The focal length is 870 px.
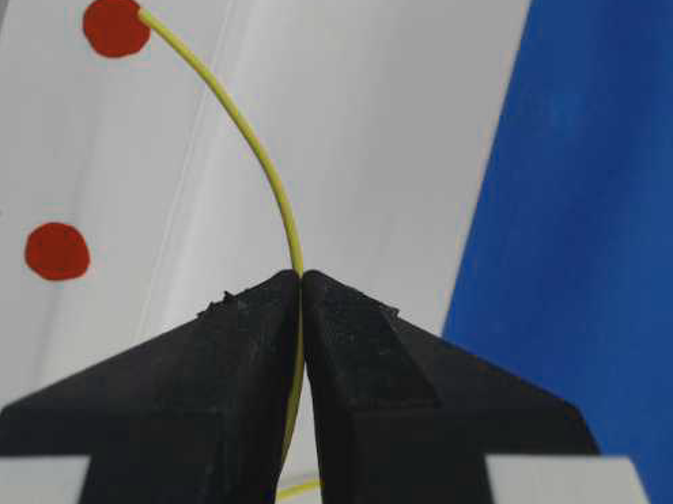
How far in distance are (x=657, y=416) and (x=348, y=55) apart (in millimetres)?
150

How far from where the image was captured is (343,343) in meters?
0.107

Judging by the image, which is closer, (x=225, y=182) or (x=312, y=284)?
(x=312, y=284)

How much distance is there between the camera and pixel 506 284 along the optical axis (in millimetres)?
272

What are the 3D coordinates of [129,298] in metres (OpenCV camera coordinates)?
(-0.055, 0.012, 0.227)

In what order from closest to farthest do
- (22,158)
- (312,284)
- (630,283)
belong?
(312,284)
(22,158)
(630,283)

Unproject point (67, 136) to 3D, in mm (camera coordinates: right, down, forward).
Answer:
(-70, -30, 221)

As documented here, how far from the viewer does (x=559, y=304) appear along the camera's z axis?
27.5 centimetres

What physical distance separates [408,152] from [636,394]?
108 millimetres

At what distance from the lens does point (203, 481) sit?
6.6 cm

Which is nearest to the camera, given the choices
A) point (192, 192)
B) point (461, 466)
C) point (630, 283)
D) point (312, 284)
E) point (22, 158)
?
point (461, 466)

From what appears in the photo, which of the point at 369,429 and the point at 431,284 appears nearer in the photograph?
the point at 369,429

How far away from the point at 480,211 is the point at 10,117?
0.459 ft

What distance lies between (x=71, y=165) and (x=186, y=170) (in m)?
0.031

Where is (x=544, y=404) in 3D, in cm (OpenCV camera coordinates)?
(1.9, 1.4, 7.9)

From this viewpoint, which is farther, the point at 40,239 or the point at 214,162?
the point at 214,162

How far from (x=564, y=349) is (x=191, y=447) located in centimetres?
22.3

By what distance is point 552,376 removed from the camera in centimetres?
27.5

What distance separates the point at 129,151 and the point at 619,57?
15.4 cm

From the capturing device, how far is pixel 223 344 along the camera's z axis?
102 mm

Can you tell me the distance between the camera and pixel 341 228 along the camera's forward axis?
25.5 cm

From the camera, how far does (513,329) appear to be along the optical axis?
10.75 inches

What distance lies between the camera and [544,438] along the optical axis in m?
0.073
